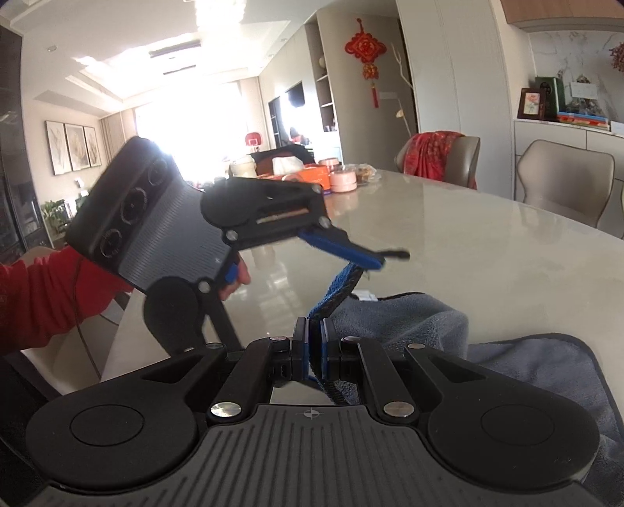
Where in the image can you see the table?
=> (488, 242)
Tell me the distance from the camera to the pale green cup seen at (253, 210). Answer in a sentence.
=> I can't tell, because I don't see any pale green cup.
